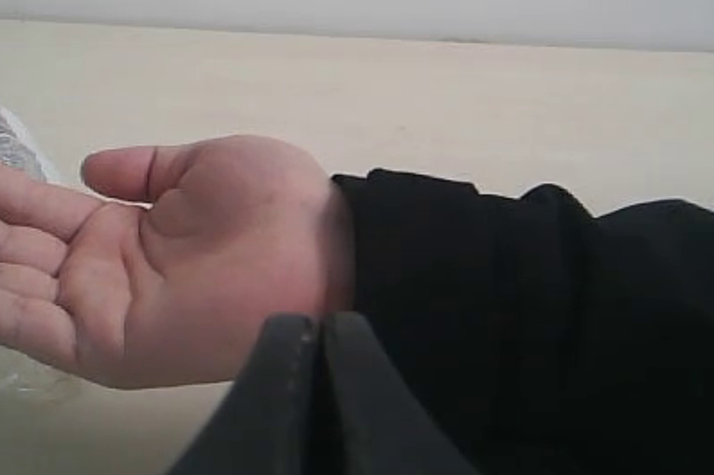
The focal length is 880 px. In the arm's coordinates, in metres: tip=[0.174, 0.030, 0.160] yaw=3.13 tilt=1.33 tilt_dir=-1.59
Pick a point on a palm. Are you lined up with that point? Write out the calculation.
Palm: pixel (155, 258)
Spot straight below the gripper: below the image
Gap right in the image ≈ -0.042 m
Gap up in the image ≈ 0.123 m
Image right, in the arm's axes = (cos(yaw), sin(yaw)) = (cos(3.13), sin(3.13)) = (-1.000, 0.012)
Image up, in the arm's axes = (-sin(yaw), cos(yaw)) = (-0.012, -1.000)
Move = gap right · image right + gap up · image up = -0.042 · (-1.000, 0.012) + 0.123 · (-0.012, -1.000) = (0.041, -0.124) m
New position = tip + move = (0.174, 0.030) + (0.041, -0.124) = (0.215, -0.094) m
Length of the move = √(0.041² + (-0.124)²) = 0.131 m
Lined up (within 0.02 m)? 0.131 ≥ 0.02, so no
